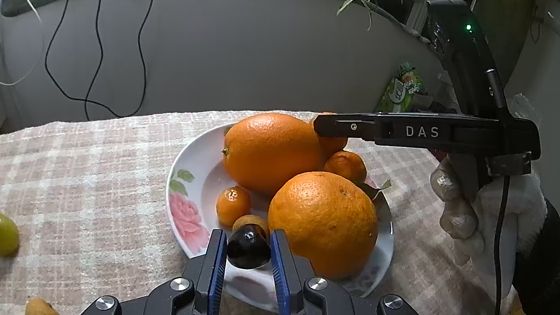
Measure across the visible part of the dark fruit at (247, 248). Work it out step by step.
True span ≈ 2.3 cm
Edge pixels: (240, 226), (254, 268)
Span in pixels = √((254 - 240)² + (268 - 226)²) = 44 px
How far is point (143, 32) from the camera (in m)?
0.410
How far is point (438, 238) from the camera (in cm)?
21.9
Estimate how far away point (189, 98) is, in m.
0.575
